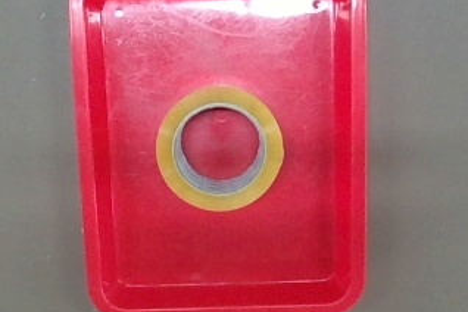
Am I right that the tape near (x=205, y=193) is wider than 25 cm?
no
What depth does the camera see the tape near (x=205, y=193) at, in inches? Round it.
20 in.
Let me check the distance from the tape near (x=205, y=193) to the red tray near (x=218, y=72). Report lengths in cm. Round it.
Best guess: 12 cm.
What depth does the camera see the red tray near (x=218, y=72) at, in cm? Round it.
It's 54 cm away.
